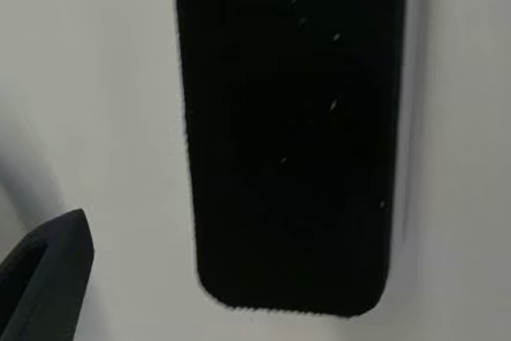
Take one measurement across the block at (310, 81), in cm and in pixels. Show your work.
Actual size ≈ 6.4 cm
Endpoints: (182, 81), (402, 81)
Size in pixels = 402 - 182 = 220 px
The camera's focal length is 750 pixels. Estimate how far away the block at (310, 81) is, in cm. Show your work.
Distance from the camera = focal length * actual size / size in pixels = 750 * 6.4 / 220 = 21.8 cm
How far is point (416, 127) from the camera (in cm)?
23.5
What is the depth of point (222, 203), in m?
0.237
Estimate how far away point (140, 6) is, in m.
0.230
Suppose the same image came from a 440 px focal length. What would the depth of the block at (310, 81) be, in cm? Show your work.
Distance from the camera = focal length * actual size / size in pixels = 440 * 6.4 / 220 = 12.8 cm
